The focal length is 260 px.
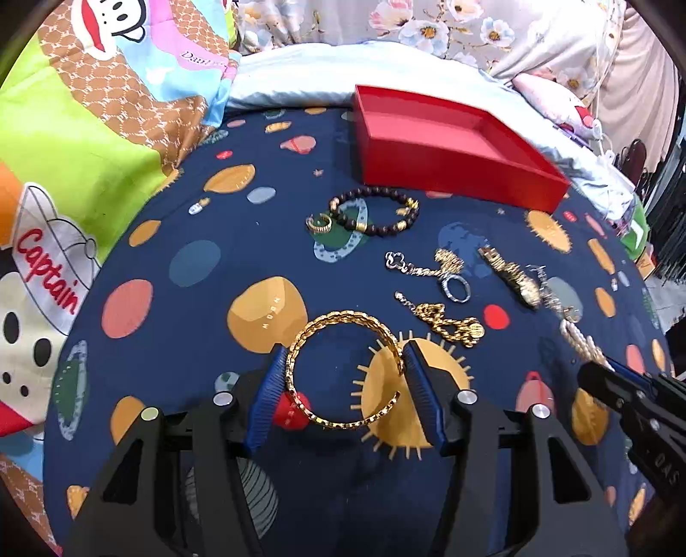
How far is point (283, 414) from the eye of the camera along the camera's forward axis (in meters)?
0.112

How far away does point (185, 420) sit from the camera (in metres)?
0.066

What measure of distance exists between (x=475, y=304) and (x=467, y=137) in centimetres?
32.8

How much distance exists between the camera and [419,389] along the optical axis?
0.090 metres

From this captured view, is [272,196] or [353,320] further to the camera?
[272,196]

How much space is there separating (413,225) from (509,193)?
0.128 meters

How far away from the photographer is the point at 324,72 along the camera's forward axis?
1.392 ft

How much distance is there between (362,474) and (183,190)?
10.73 inches

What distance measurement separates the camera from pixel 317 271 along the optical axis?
0.165m

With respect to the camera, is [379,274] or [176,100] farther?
[176,100]

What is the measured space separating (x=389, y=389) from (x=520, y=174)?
0.233m

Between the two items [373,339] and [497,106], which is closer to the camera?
[373,339]

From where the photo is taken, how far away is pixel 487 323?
0.150 meters

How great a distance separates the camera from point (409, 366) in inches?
4.19

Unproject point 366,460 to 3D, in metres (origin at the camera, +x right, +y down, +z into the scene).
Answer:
(0.011, 0.085, 0.101)

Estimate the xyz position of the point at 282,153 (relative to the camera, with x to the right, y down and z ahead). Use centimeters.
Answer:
(-6.6, -13.6, 26.0)

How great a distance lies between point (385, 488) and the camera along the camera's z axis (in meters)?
0.092
